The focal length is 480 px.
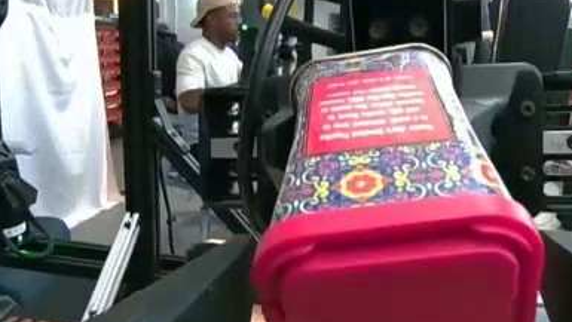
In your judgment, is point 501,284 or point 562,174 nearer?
point 501,284

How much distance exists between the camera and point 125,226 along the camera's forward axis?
66.7 cm

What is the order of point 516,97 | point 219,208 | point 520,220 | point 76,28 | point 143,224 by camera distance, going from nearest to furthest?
point 520,220 → point 516,97 → point 219,208 → point 143,224 → point 76,28

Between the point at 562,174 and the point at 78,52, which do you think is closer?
the point at 562,174

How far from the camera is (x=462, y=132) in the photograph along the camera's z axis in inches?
3.69

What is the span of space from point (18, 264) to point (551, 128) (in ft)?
2.52

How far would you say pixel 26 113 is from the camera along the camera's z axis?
221.3 centimetres

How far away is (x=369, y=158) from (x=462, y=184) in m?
0.02

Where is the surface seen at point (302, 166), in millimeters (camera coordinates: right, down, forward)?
(4, 1, 97)

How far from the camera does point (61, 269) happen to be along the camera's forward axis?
76.1cm

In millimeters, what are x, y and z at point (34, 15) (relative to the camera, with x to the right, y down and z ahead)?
(-1068, -624, 2228)

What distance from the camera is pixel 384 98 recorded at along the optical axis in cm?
11.5

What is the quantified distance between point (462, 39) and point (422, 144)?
0.473 ft

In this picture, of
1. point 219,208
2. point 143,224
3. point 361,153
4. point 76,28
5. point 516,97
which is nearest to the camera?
point 361,153

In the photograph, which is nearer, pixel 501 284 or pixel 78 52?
pixel 501 284

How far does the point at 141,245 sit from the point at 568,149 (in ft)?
1.95

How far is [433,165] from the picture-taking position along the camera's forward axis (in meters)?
0.09

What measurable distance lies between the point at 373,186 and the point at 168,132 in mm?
596

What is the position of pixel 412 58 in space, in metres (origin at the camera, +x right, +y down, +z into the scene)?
(0.036, -0.029, 0.134)

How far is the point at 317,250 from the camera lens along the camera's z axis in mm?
77

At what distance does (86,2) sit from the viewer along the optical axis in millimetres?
2526

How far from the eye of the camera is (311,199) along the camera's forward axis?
0.09 meters
